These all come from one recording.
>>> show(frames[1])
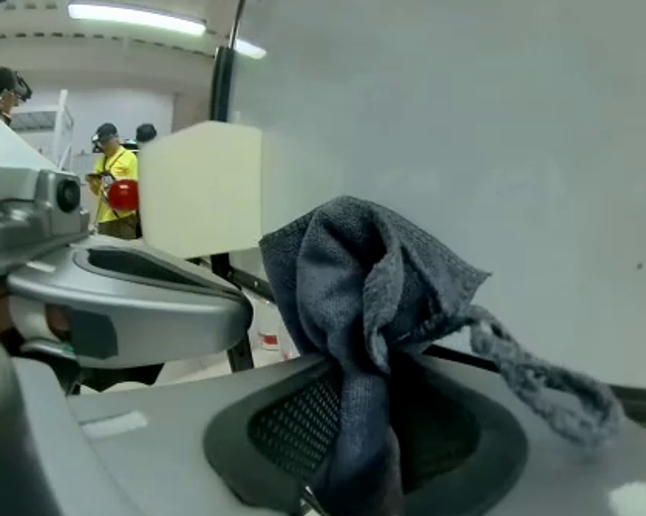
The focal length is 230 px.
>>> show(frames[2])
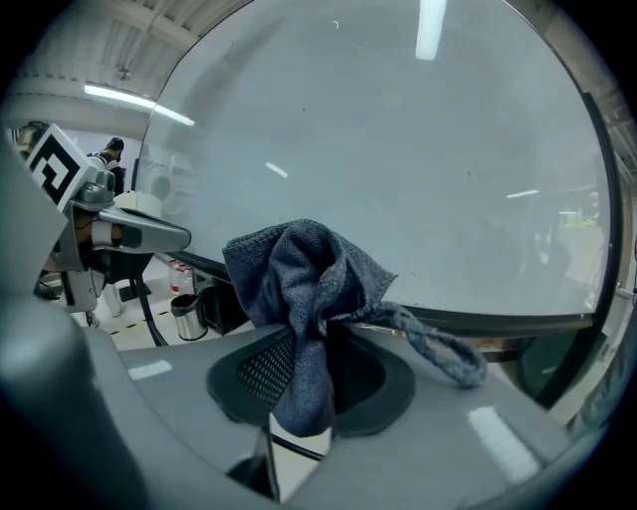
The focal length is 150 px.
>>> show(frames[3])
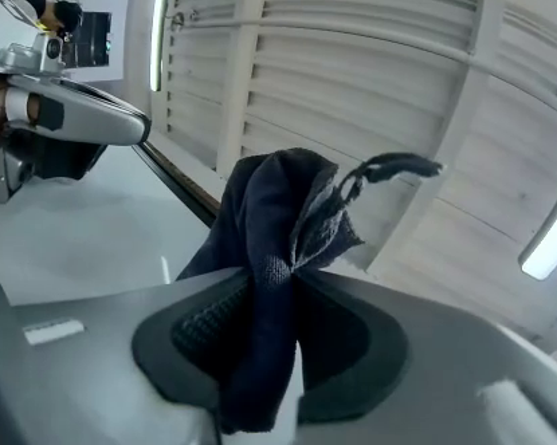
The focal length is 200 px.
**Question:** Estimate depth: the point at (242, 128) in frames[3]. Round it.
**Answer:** Approximately 60 inches.

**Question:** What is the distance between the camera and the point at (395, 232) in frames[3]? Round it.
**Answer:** It's about 40 inches away.

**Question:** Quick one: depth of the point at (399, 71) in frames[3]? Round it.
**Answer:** That's 30 inches.

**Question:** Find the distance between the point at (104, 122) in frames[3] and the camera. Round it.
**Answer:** 3 inches or so.

